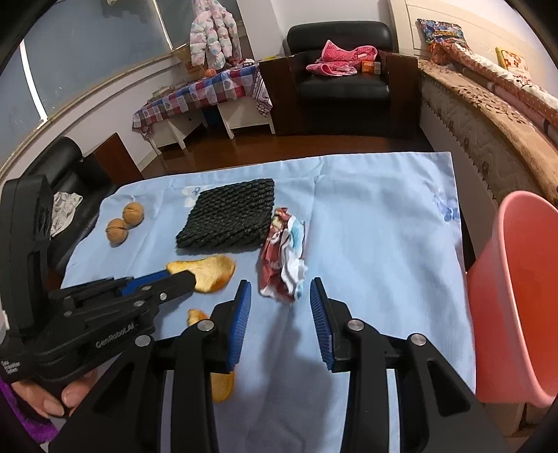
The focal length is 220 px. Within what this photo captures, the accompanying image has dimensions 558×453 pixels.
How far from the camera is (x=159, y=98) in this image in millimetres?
1397

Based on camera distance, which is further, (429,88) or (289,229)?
(429,88)

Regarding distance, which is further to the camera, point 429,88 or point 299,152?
point 299,152

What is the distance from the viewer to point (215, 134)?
68.15 inches

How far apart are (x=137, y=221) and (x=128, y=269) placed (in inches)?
3.05

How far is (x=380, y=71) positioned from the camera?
39.71 inches

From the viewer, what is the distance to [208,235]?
19.2 cm

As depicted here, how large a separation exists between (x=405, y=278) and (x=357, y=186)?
104 millimetres

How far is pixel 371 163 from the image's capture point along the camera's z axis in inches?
8.44

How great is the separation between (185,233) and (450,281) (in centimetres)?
24.1

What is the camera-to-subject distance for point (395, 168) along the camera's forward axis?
204mm

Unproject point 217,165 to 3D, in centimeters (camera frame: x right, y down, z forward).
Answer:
(-41.8, -43.8, 135.3)

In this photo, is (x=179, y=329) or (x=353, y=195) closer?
(x=179, y=329)

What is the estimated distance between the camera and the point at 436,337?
10.5 centimetres

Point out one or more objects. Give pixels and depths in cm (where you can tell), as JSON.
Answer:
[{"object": "crumpled wrapper", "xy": [284, 254], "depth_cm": 15.4}, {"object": "pink bin", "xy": [516, 296]}]

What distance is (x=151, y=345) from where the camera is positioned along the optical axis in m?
0.06

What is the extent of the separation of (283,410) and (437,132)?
44.70 inches

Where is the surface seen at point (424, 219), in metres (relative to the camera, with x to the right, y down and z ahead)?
(0.131, -0.010, 0.162)
